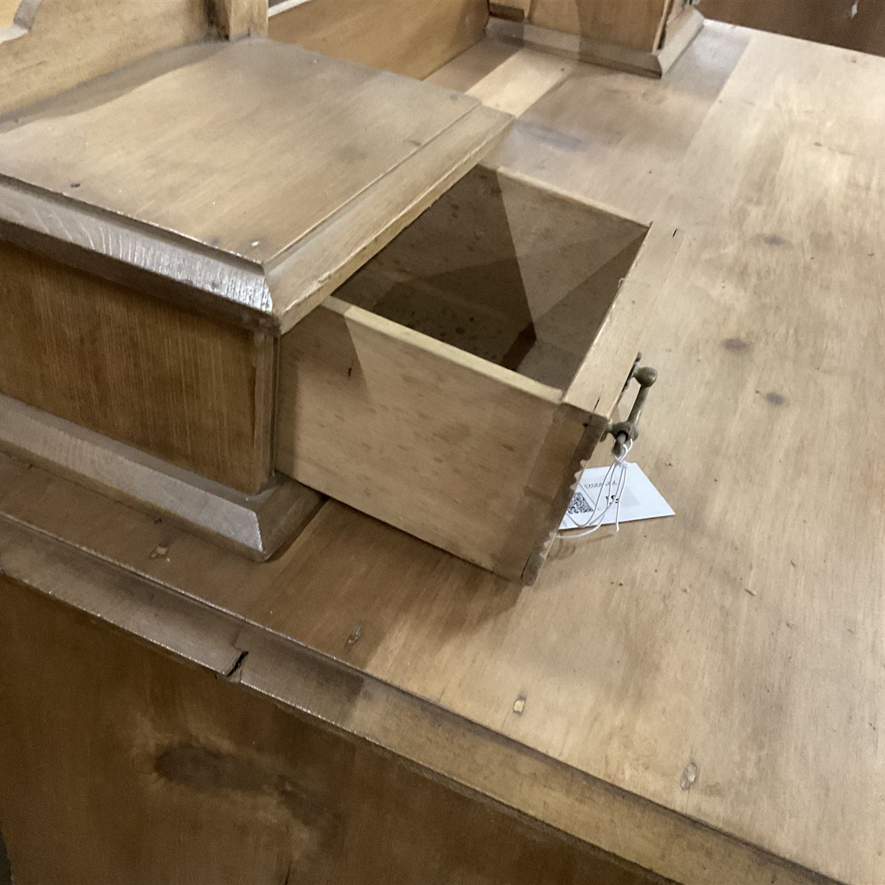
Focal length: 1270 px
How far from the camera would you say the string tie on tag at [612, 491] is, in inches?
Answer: 30.4 inches
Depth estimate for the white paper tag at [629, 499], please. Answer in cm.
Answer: 77.3 centimeters
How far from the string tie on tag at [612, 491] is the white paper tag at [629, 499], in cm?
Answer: 1.1 centimeters
